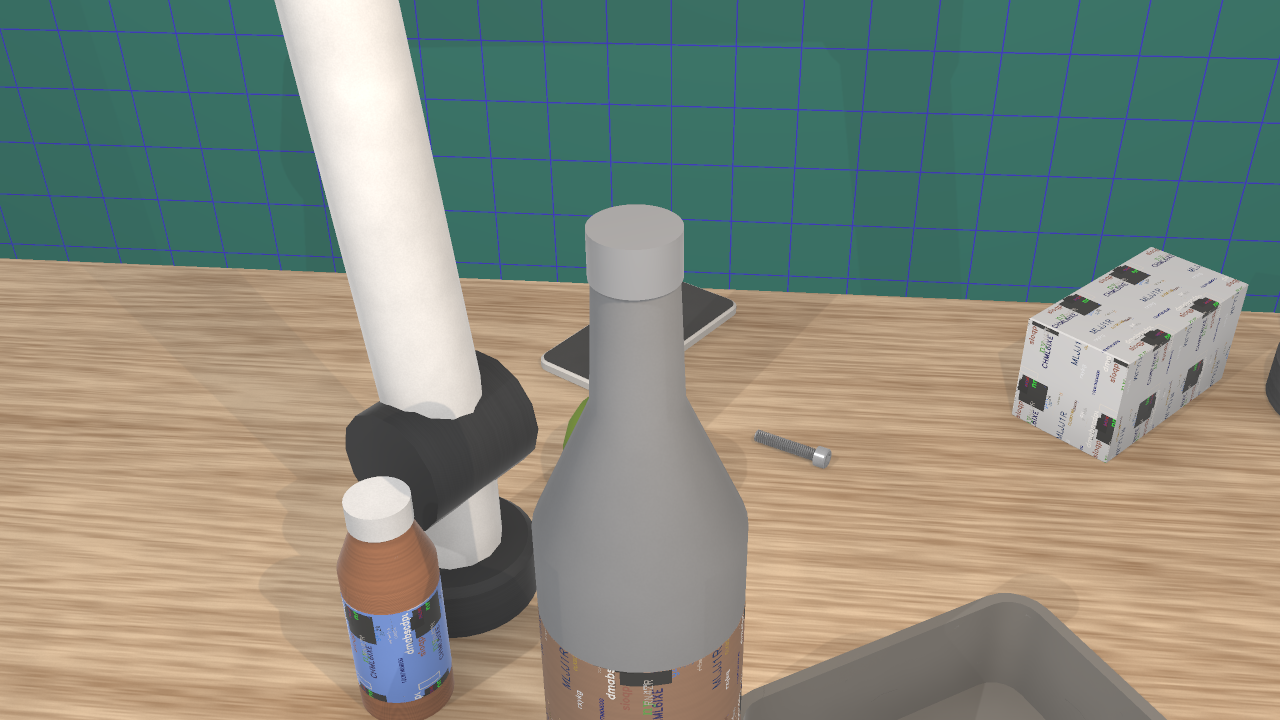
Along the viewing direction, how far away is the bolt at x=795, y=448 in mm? 769 mm
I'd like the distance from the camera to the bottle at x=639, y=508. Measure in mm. 408 mm
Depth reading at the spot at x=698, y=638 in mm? 431 mm
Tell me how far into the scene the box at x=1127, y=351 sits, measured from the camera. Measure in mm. 736 mm
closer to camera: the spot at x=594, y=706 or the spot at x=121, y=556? the spot at x=594, y=706
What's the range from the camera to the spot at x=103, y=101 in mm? 1155 mm
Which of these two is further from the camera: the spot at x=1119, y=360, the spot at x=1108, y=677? the spot at x=1119, y=360
